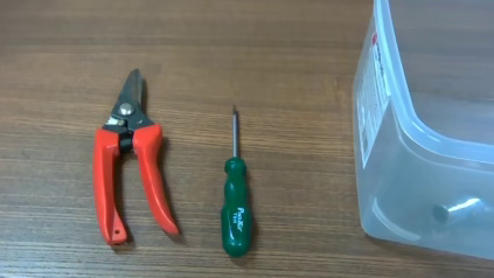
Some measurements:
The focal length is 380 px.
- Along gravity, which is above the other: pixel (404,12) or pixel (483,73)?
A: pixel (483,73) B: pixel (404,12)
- B
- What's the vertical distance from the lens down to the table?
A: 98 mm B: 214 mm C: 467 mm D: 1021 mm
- B
